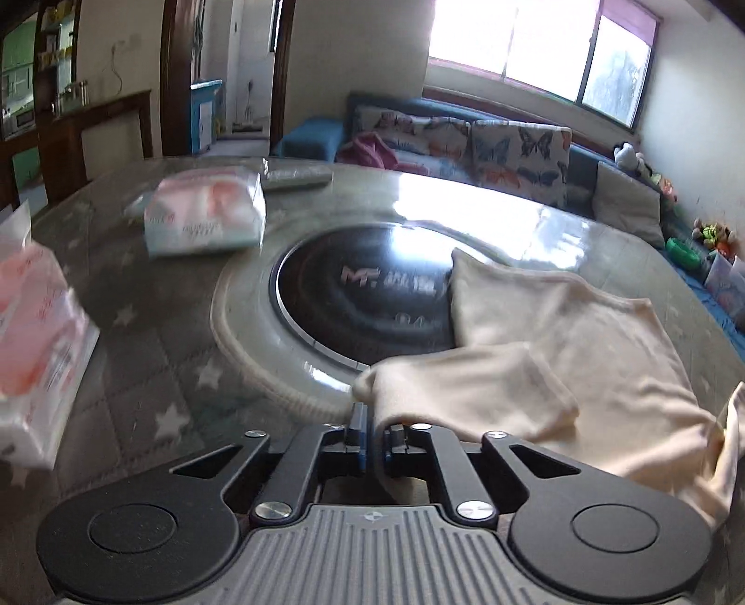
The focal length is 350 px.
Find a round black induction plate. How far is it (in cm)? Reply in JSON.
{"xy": [363, 292], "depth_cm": 29.9}
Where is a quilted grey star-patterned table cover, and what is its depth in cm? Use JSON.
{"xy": [159, 395], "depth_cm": 18.8}
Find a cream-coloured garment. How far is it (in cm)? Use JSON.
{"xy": [567, 366], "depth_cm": 25.7}
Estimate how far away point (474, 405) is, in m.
0.20
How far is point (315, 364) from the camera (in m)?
0.23
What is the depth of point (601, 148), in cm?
193.1
